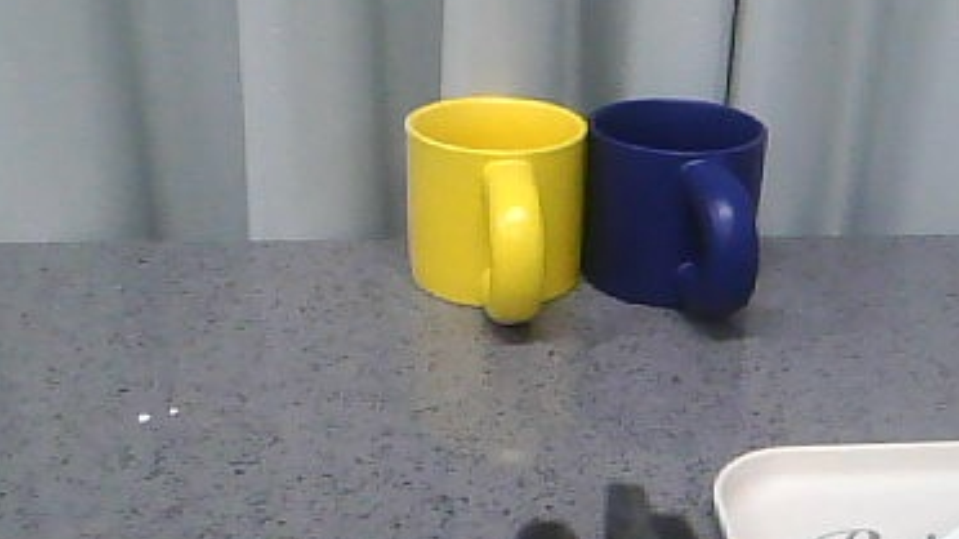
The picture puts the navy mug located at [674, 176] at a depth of 58.4 centimetres.
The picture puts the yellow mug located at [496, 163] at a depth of 57.6 centimetres.
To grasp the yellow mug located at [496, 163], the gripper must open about 8.4 centimetres.
